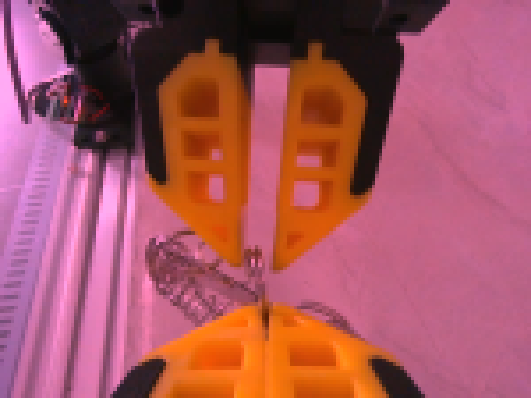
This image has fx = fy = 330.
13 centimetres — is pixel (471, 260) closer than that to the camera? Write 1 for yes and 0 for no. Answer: 0
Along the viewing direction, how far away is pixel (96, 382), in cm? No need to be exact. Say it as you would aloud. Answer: twenty-six centimetres
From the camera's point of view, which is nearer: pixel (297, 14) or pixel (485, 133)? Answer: pixel (297, 14)
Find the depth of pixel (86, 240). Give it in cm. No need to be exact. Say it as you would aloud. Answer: thirty-three centimetres
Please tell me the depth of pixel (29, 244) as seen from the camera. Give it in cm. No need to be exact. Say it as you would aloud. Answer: thirty-three centimetres
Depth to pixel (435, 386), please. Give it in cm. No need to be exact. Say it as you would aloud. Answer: twenty-six centimetres
